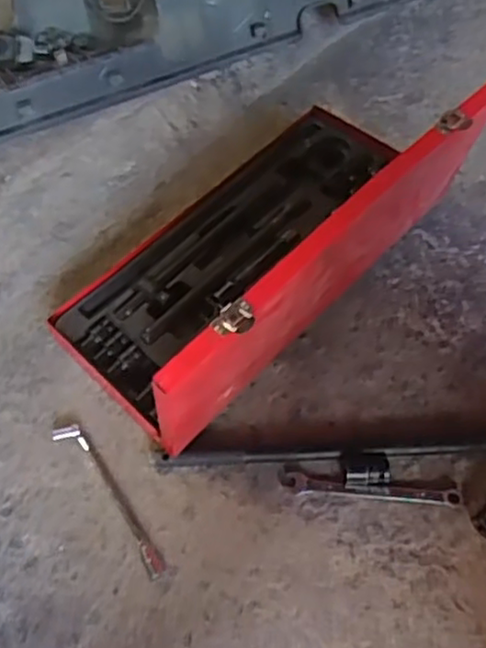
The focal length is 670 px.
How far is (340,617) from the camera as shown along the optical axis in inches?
23.15

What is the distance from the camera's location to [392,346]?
71.9 cm

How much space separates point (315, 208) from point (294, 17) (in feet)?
1.092

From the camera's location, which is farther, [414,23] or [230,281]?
[414,23]

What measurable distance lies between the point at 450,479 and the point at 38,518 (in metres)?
0.386

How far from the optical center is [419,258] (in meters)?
0.770

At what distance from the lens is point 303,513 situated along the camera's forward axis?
630 mm

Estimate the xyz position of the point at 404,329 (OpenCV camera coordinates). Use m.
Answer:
(0.172, 0.005, 0.727)

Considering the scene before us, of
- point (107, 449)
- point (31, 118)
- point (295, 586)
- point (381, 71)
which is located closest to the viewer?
point (295, 586)

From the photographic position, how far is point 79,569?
0.608m

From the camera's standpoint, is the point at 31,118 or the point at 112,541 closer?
the point at 112,541

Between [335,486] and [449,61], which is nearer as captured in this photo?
[335,486]

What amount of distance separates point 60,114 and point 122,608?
55.9cm

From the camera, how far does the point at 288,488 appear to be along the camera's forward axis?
2.101 feet

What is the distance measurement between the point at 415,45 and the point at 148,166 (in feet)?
1.524

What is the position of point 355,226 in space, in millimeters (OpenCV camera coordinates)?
(95, -84, 570)

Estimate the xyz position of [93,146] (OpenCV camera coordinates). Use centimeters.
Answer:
(-18.4, -21.8, 80.2)

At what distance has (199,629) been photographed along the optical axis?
58.7 centimetres

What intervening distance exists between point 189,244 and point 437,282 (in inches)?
11.04

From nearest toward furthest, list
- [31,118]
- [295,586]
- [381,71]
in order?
[295,586] < [31,118] < [381,71]

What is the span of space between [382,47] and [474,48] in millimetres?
132

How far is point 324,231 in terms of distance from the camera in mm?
542

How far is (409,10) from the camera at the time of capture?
3.378 ft
